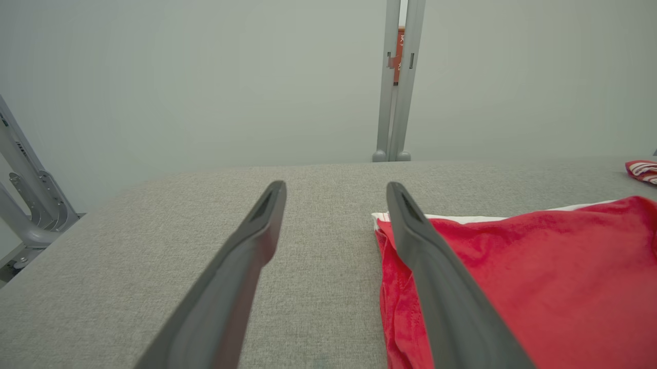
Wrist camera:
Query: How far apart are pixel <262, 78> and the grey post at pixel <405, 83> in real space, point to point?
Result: Around 36 centimetres.
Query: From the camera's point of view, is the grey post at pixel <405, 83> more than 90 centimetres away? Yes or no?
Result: No.
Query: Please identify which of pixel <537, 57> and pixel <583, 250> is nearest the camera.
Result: Pixel <583, 250>.
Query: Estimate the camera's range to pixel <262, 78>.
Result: Close to 62 centimetres.
